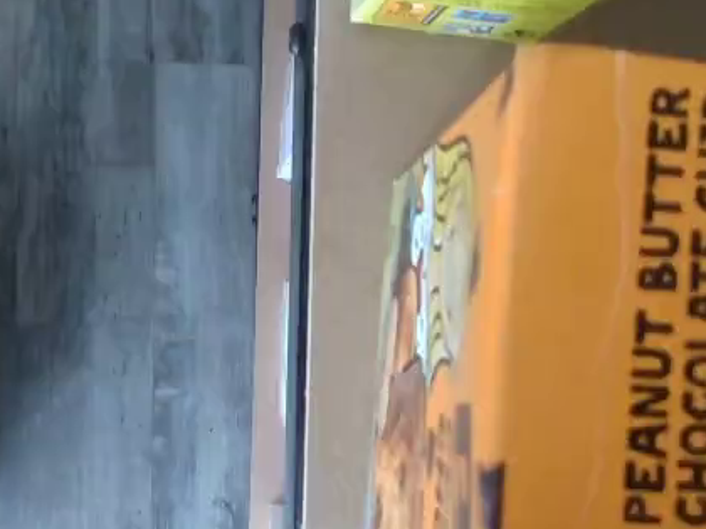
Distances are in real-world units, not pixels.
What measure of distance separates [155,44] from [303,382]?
76.8cm

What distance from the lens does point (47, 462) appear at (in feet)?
3.122

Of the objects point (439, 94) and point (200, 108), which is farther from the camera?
point (200, 108)

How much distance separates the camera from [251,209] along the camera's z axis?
988mm

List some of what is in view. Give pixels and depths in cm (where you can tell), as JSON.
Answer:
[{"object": "orange box", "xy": [659, 360]}, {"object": "shelf board", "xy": [342, 158], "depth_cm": 26.0}]

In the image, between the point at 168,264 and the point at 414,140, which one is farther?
the point at 168,264

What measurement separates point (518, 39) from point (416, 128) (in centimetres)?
3.5

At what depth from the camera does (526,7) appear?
232 mm

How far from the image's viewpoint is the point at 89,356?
37.80 inches

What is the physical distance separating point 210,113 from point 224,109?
1.3 centimetres

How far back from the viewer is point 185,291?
0.975 metres

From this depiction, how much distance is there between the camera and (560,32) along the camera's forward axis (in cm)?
26.6

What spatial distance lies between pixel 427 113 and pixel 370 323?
5.7 cm

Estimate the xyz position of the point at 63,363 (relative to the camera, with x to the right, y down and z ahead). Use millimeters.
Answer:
(-271, 92, 957)

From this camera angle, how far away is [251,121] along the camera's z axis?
0.990 m

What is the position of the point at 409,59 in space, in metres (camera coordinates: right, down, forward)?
(0.015, -0.053, 0.262)

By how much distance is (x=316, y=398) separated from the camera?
0.257 metres

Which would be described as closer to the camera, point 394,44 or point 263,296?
point 394,44
